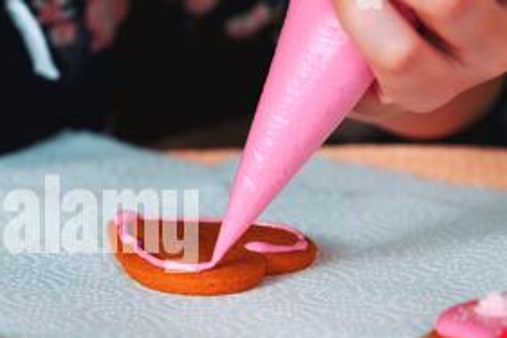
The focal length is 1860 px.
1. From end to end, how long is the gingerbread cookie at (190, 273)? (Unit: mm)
About 70 mm
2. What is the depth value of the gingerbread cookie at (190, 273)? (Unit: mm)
About 631 mm
